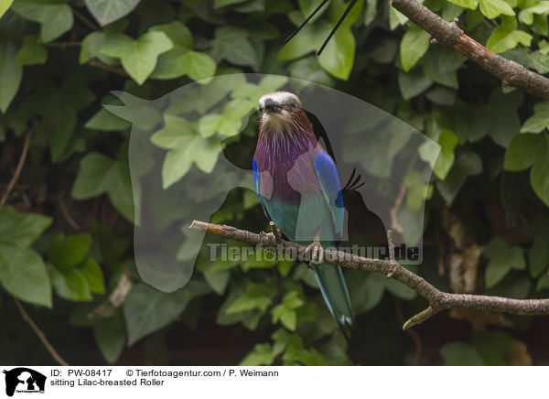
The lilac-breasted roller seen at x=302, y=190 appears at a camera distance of 99.6 centimeters.
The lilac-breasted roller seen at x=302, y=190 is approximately 9.9 centimeters in width.
